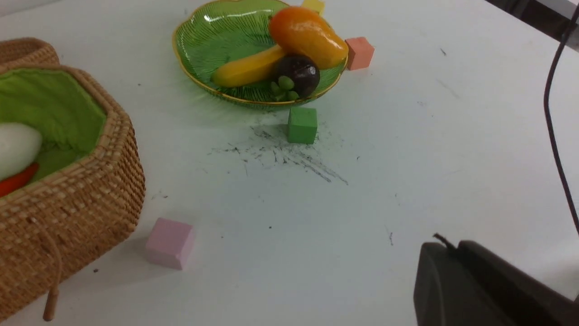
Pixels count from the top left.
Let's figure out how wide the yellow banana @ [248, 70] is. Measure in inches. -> 1.3
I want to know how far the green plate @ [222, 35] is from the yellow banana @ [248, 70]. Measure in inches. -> 5.0
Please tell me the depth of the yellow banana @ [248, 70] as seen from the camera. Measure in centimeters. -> 53.8
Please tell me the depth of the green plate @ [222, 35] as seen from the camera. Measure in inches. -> 24.7
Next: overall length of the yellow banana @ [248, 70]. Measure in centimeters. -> 9.5
